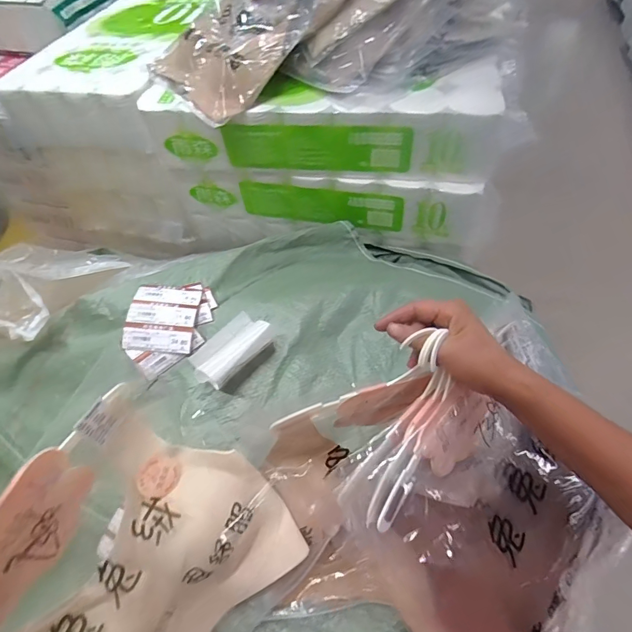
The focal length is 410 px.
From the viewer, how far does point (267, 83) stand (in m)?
0.72

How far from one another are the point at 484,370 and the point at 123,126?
0.82 meters

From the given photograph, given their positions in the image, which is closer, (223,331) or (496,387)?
(496,387)

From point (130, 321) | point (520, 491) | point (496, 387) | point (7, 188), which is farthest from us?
point (7, 188)

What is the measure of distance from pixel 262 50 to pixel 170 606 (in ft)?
2.63

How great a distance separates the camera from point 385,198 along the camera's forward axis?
2.609 feet

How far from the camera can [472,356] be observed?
376mm

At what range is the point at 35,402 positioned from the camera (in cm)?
63.5

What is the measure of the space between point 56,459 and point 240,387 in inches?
10.81

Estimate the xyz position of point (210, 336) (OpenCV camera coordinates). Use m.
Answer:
(-0.155, 0.030, 0.605)

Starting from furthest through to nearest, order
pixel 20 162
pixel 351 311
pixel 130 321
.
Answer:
pixel 20 162, pixel 351 311, pixel 130 321

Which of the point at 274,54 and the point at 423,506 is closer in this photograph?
the point at 423,506

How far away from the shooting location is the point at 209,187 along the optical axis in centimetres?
90.3

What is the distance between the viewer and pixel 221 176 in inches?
33.92

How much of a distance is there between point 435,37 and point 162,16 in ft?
2.45

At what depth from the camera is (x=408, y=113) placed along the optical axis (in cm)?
67.8

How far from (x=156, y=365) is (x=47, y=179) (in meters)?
0.85

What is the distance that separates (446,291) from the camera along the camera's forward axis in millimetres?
754

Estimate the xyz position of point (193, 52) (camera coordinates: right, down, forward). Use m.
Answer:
(-0.226, -0.488, 0.763)

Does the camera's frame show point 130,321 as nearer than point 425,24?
Yes

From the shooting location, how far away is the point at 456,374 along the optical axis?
15.41 inches

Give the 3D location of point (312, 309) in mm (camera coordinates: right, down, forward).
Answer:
(-5, -10, 638)

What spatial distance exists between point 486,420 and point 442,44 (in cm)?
66.1
